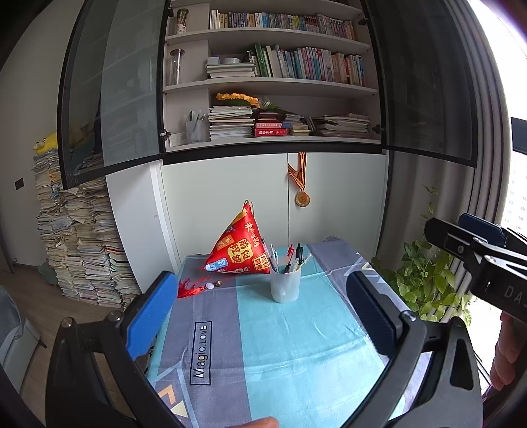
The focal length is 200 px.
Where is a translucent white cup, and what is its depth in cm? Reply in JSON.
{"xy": [284, 284], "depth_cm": 42.8}
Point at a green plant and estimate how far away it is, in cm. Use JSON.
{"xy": [423, 280], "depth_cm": 55.4}
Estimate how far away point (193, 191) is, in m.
0.779
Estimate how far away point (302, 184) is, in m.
0.819
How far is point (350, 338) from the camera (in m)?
0.324
